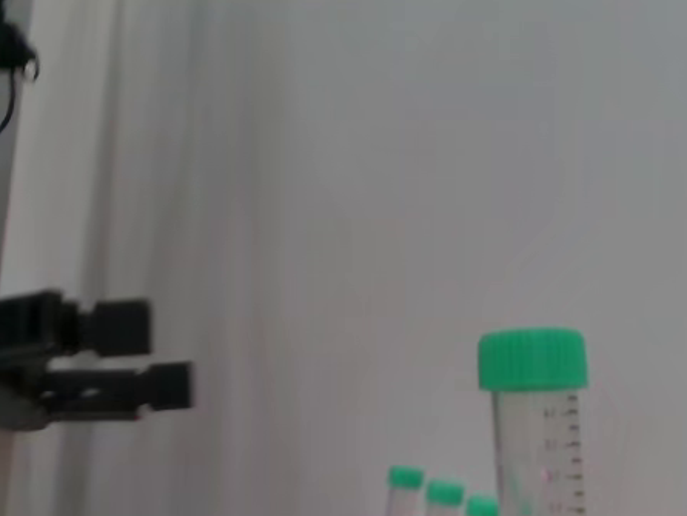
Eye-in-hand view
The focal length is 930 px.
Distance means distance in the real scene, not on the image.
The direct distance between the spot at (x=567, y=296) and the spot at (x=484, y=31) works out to 255 mm.
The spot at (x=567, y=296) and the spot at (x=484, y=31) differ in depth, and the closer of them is the spot at (x=567, y=296).
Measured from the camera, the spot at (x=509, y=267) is 736 mm away.
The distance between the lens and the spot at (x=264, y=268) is 1062 mm.
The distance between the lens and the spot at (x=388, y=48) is 919 mm.
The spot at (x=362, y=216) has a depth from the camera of 917 mm.
